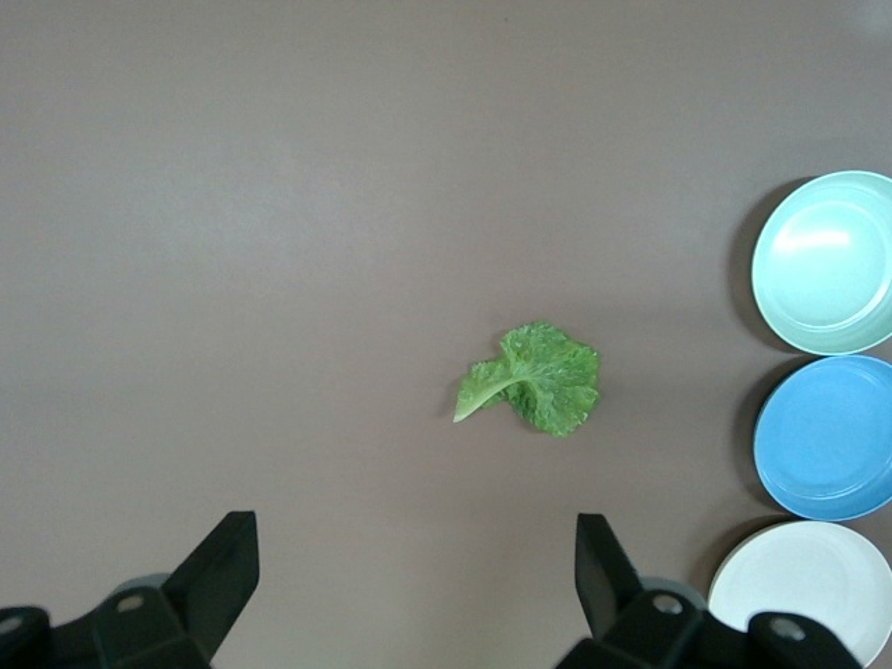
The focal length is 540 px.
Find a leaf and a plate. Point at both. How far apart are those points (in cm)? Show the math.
Leaf: at (544, 372), depth ≈ 59.6 cm
Plate: at (823, 258), depth ≈ 59.4 cm
Gap across the image ≈ 33.5 cm
Depth gap = 59.6 − 59.4 = 0.2 cm
Straight-line distance = √(gap across the image² + depth gap²) = √(33.5² + 0.2²) = 33.5 cm
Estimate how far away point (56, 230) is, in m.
0.584
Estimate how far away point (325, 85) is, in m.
0.566
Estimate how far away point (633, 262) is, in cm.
60.0
